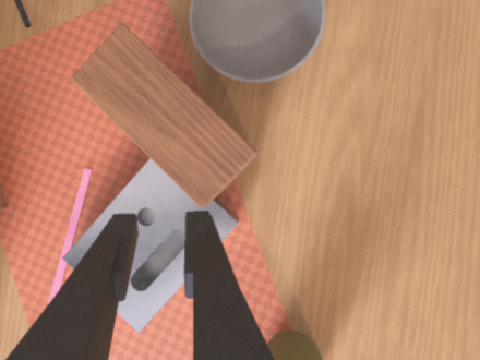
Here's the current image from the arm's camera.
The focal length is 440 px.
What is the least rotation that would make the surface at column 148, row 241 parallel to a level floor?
~0 degrees

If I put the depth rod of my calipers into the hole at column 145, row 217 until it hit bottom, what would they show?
~1.6 centimeters

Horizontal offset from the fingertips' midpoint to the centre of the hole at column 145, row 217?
~8.6 centimeters

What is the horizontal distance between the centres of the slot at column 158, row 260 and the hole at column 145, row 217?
~4.4 centimeters

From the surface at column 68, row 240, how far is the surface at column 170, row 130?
~24.0 centimeters

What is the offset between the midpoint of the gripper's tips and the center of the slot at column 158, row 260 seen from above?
~10.1 centimeters

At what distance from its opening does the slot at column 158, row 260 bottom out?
~3.8 centimeters

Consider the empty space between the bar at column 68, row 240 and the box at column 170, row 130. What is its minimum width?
~7.9 centimeters

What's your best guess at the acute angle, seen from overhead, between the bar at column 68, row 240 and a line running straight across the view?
~75 degrees

